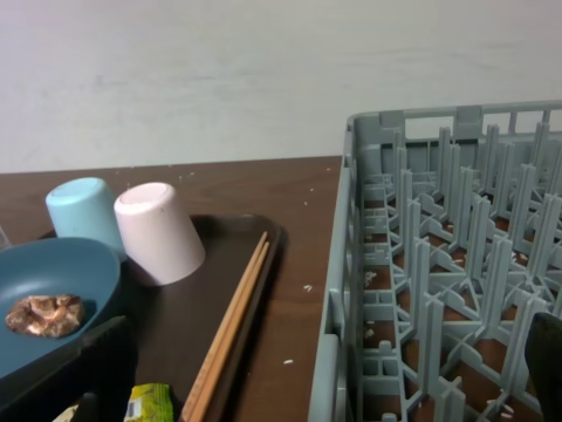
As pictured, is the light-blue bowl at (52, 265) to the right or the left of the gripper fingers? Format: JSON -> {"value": "left"}
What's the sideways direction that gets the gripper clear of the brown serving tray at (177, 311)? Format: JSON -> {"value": "right"}
